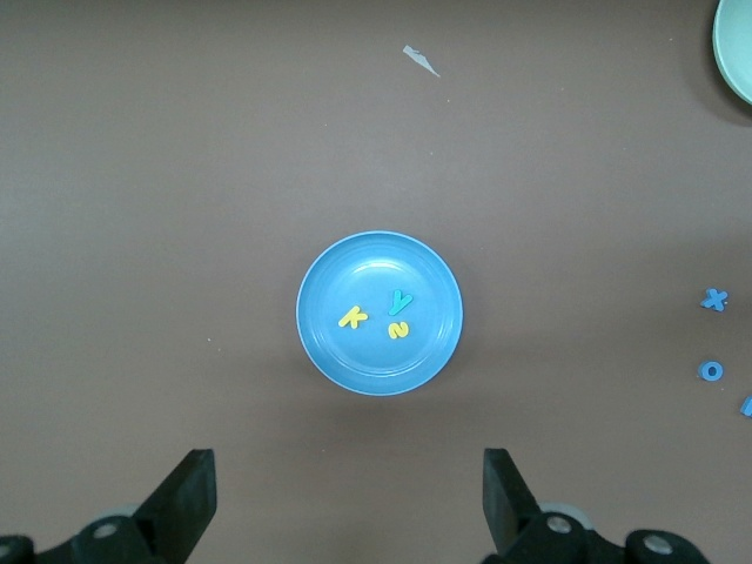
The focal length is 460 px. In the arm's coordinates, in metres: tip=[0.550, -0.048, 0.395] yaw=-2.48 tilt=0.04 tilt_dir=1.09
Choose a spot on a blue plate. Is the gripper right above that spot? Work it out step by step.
Blue plate: at (380, 300)
Spot straight below the gripper: (384, 303)
Error right in the image ≈ -0.005 m
Error up in the image ≈ 0.005 m
Image right, in the arm's axes = (cos(yaw), sin(yaw)) = (cos(-2.48), sin(-2.48)) = (-0.789, -0.614)
Image up, in the arm's axes = (-sin(yaw), cos(yaw)) = (0.614, -0.789)
Move = error right × image right + error up × image up = -0.005 × (-0.789, -0.614) + 0.005 × (0.614, -0.789) = (0.007, -0.001) m
Goal = tip + move = (0.550, -0.048) + (0.007, -0.001) = (0.557, -0.049) m
Length of the move = √(0.007² + (-0.001)²) = 0.007 m
Lined up (within 0.02 m)? 0.007 < 0.02, so yes
